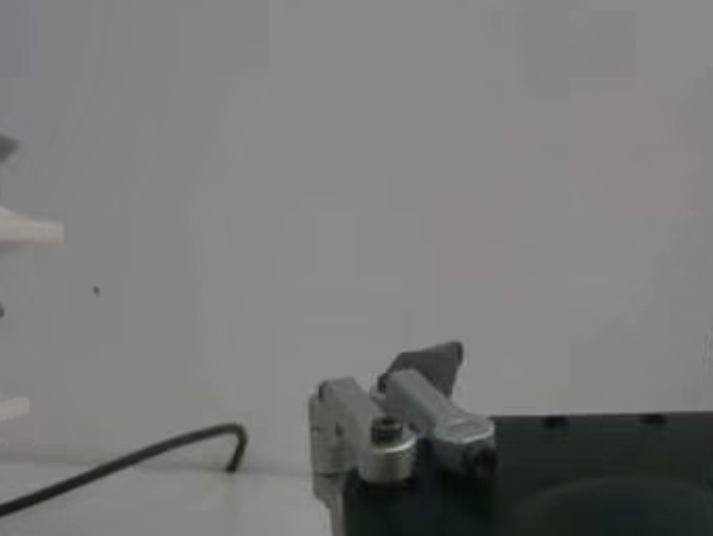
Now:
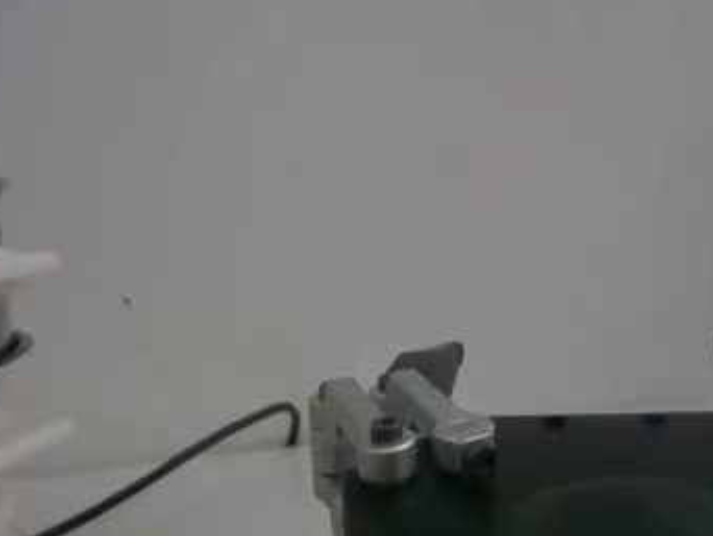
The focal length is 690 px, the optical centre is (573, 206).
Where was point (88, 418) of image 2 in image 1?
[29, 408]
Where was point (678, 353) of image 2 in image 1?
hidden
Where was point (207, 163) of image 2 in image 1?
[215, 171]
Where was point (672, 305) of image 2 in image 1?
[647, 397]
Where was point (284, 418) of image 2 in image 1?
[230, 439]
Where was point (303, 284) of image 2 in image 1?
[282, 309]
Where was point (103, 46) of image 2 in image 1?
[141, 41]
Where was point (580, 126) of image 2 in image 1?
[587, 202]
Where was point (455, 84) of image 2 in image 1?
[474, 140]
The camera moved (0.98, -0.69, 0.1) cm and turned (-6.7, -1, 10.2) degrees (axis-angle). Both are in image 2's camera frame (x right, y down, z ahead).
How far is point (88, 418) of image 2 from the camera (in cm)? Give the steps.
In image 1: (29, 408)
Lens distortion: too large to triangulate
Estimated depth: about 53.8 cm
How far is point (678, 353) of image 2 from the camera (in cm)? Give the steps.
In image 1: hidden, so can't triangulate
Estimated depth: about 61.4 cm
